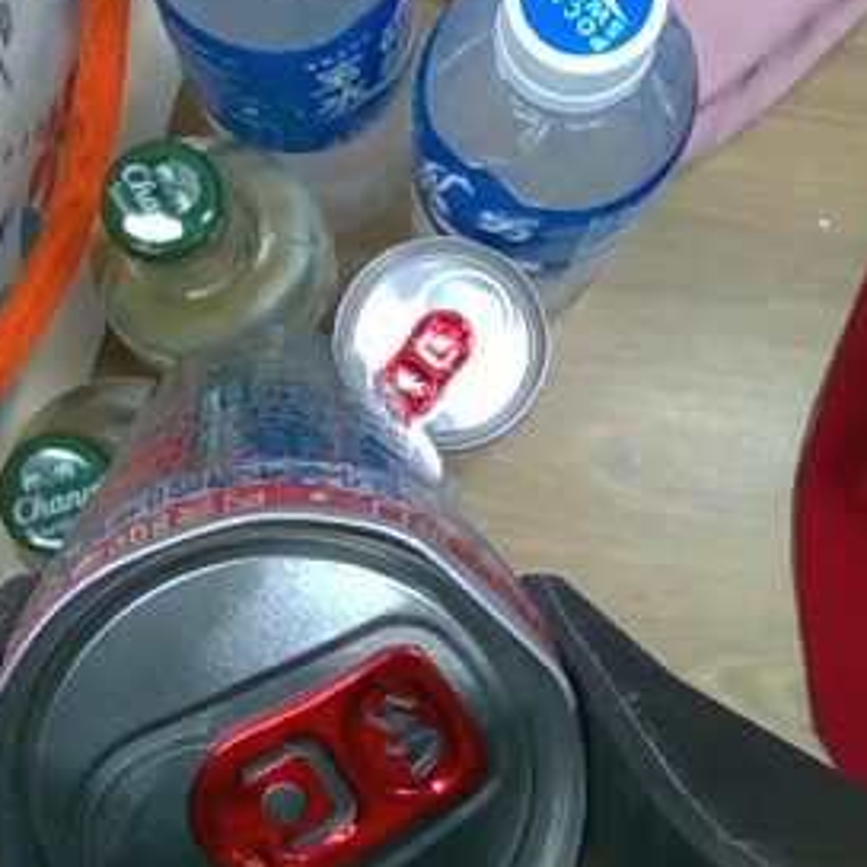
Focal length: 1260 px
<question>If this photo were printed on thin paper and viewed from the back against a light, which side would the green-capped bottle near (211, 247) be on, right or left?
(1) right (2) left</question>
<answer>(1)</answer>
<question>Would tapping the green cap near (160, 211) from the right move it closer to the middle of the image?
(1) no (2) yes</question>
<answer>(1)</answer>
